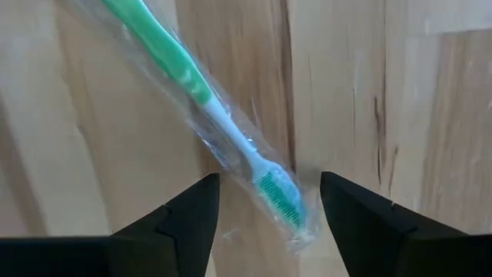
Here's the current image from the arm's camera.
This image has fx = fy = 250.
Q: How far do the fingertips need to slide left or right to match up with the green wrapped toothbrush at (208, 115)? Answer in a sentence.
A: I'd say 27 mm left.
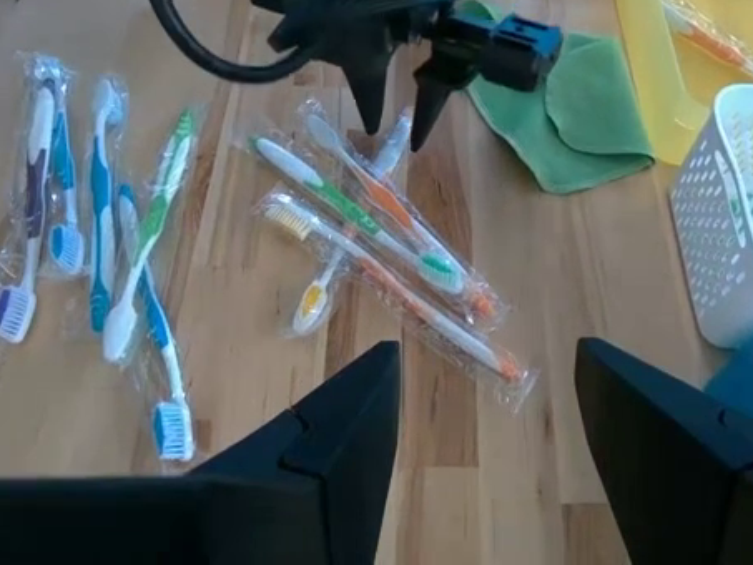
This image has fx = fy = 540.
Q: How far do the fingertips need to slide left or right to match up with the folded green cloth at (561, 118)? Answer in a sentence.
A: I'd say 73 mm right.
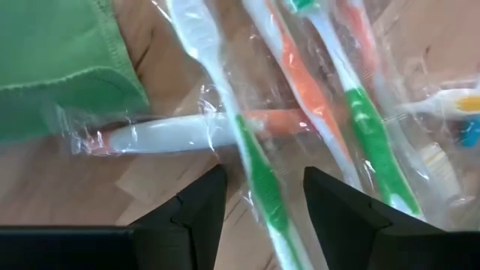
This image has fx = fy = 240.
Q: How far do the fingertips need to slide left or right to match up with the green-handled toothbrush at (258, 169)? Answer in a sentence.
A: I'd say 4 mm left.
